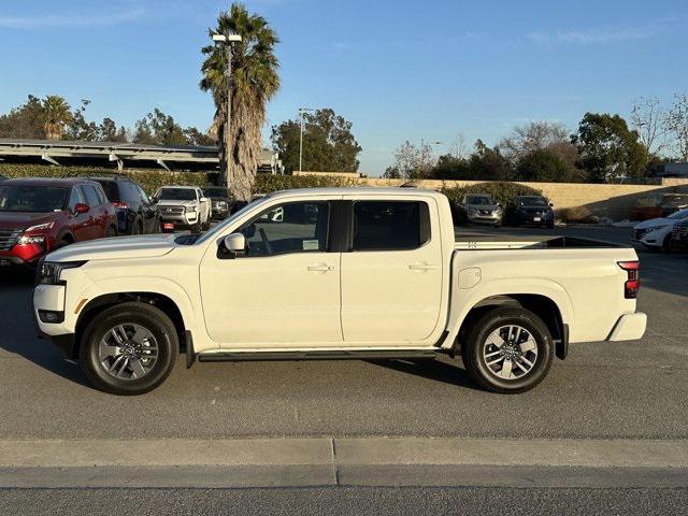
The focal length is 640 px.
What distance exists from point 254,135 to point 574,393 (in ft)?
100

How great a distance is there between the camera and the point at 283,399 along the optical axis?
18.6 feet

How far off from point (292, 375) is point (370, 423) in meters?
1.40

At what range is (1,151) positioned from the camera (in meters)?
38.8

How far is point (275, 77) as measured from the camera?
111ft

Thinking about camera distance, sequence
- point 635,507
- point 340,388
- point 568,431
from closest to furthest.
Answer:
point 635,507, point 568,431, point 340,388

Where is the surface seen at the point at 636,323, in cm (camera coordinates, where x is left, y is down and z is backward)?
(-267, 59, -581)

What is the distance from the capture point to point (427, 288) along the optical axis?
570 cm

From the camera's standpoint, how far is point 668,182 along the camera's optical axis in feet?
150

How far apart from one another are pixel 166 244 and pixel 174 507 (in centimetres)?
271

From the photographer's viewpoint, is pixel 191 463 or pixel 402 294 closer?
pixel 191 463

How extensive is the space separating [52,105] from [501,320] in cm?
6647

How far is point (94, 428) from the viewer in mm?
4957

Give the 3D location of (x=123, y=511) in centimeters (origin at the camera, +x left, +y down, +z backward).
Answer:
(129, 147, -372)

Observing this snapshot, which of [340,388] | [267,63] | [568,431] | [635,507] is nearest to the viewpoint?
[635,507]

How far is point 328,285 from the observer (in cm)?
562

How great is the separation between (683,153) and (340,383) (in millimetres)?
69020

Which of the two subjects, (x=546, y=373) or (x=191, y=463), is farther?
(x=546, y=373)

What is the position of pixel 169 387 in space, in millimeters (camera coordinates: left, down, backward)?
(1619, 1201, -5914)

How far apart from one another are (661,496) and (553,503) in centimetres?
72

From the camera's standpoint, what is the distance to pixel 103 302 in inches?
221

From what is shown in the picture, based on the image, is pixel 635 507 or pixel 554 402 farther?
pixel 554 402

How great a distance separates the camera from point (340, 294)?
18.5ft
